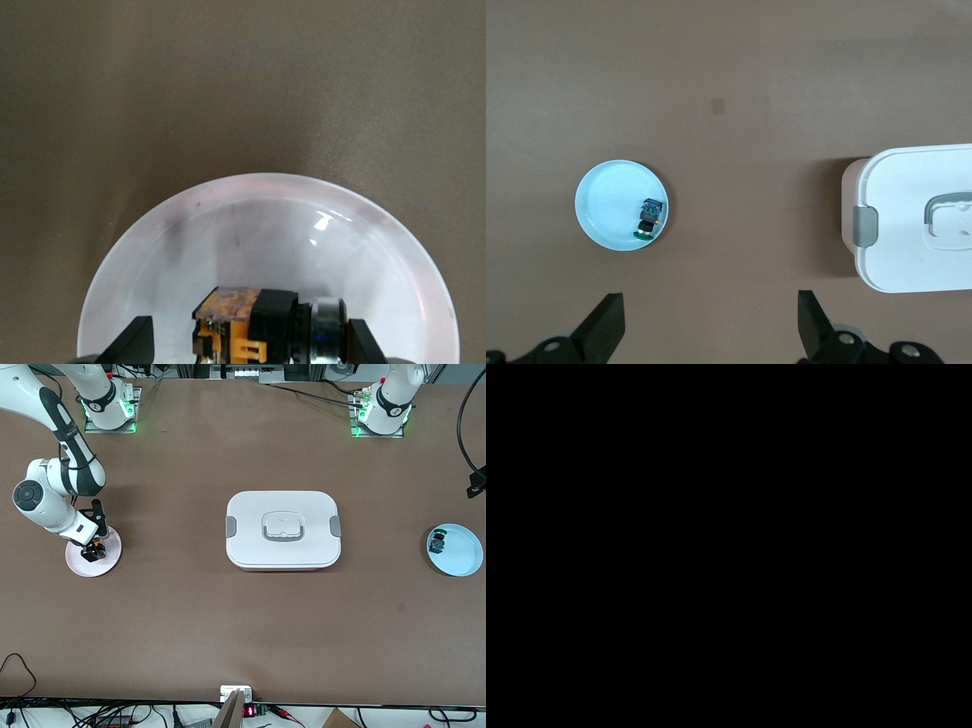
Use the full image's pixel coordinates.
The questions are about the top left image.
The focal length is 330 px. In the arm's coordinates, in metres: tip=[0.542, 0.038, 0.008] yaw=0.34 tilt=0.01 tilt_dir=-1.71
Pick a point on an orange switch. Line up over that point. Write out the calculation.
Orange switch: at (269, 334)
Spot straight below the gripper: (253, 327)
Gap right in the picture ≈ 0.008 m
Gap up in the picture ≈ 0.007 m (measured in the arm's xy plane; from this camera angle, the point appears below the landing spot)
Picture right, in the arm's axes = (cos(yaw), sin(yaw)) = (cos(0.34), sin(0.34)) = (0.943, 0.333)
Picture up, in the arm's axes = (-sin(yaw), cos(yaw)) = (-0.333, 0.943)
Move = gap right × picture right + gap up × picture up = 0.008 × (0.943, 0.333) + 0.007 × (-0.333, 0.943) = (0.005, 0.009) m
Target = tip + move = (0.542, 0.038) + (0.005, 0.009) = (0.547, 0.047) m
Length of the move = √(0.005² + 0.009²) = 0.010 m
Lined up already (within 0.02 m)? 0.010 < 0.02, so yes
